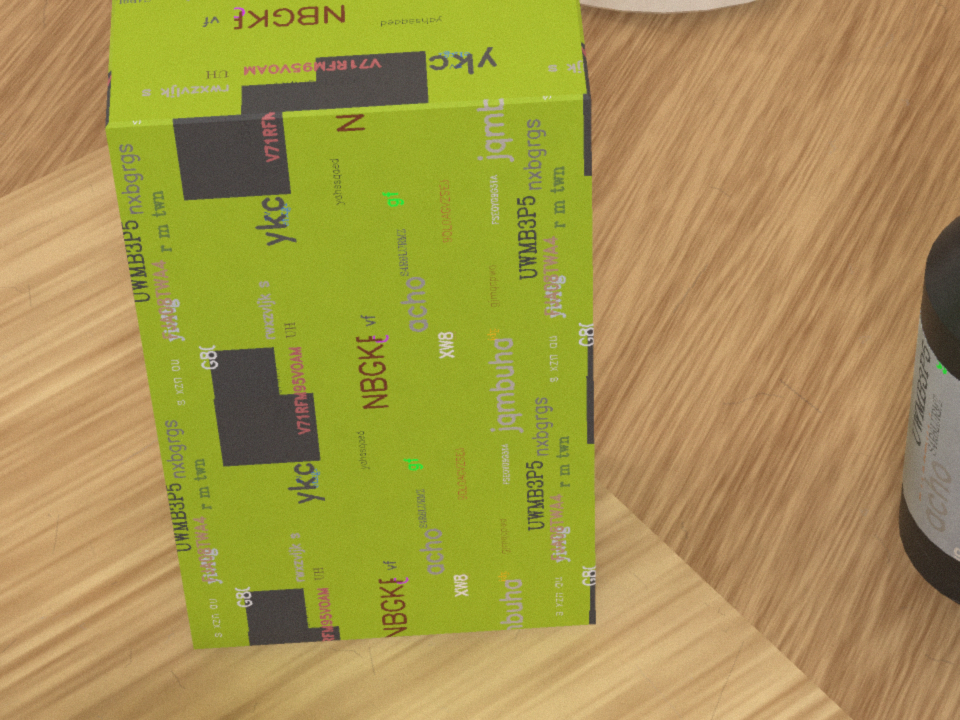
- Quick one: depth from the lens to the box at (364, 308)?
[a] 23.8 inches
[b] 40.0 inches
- [a]
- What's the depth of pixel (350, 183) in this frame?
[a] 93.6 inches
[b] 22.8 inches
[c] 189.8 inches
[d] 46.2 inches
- [b]
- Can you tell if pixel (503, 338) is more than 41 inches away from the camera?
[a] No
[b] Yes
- [a]
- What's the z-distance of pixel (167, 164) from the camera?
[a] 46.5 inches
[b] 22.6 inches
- [b]
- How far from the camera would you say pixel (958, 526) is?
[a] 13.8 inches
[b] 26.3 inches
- [b]
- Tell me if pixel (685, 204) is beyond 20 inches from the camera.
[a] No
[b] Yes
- [b]
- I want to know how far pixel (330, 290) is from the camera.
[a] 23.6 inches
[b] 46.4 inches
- [a]
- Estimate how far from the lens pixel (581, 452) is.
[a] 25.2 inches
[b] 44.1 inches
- [a]
